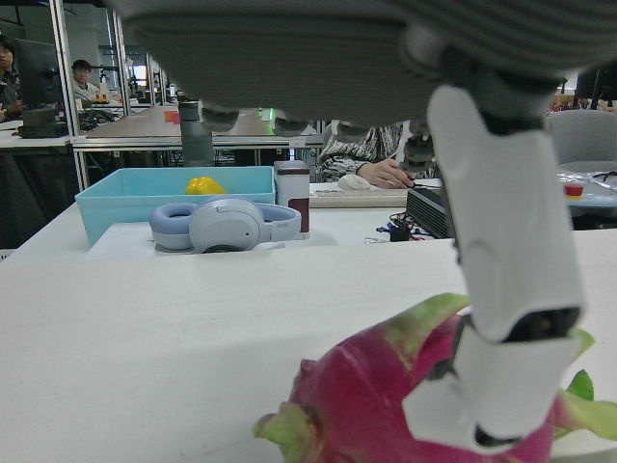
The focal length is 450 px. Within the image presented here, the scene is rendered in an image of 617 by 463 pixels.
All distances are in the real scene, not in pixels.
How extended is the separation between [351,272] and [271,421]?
11.84 inches

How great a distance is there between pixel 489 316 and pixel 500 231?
0.58 inches

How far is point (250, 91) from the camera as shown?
9.1 cm

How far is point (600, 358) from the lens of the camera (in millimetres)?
345

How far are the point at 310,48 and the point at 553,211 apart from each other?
5.0 centimetres

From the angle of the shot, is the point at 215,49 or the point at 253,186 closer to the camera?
the point at 215,49

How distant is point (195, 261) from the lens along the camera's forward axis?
1.699ft

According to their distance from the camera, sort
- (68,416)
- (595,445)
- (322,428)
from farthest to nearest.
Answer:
(68,416) > (595,445) > (322,428)

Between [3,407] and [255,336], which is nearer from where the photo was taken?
[3,407]

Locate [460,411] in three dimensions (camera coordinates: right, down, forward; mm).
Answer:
(29, 35, 86)

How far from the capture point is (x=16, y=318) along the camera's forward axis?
400 millimetres

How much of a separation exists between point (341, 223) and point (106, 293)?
0.55 m

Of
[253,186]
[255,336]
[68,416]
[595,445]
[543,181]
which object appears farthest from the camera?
[253,186]

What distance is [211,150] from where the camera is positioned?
1041mm

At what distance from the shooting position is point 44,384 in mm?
315

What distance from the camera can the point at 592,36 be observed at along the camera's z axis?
6.4 centimetres

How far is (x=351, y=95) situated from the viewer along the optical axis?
9.2cm

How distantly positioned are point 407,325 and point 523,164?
0.416 feet

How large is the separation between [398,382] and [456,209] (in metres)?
0.11

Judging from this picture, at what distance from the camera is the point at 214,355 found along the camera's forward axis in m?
0.35

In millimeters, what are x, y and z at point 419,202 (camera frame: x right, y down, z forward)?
(216, -54, 876)

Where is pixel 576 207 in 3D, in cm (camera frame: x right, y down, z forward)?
(42.9, -3.5, 71.8)

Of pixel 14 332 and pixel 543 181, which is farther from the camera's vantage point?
pixel 14 332
